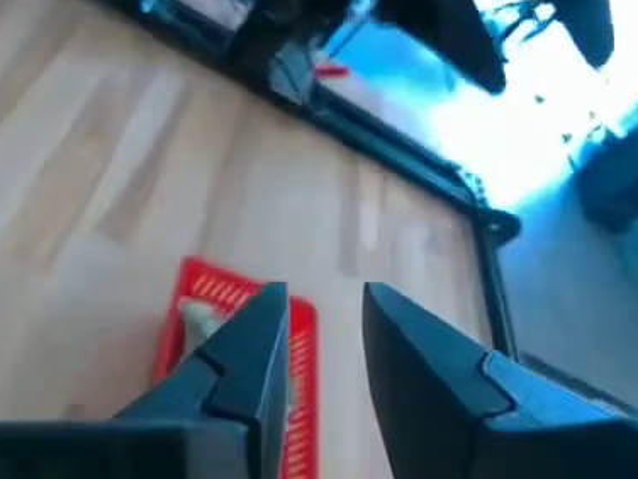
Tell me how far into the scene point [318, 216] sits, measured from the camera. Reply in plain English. Estimated at 578 millimeters.
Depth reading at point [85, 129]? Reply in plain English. 462 millimeters.
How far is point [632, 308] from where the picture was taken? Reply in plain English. Around 2918 millimeters.
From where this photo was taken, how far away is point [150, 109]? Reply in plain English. I'd estimate 523 millimeters.
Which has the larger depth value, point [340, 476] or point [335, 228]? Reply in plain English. The farther one is point [335, 228].
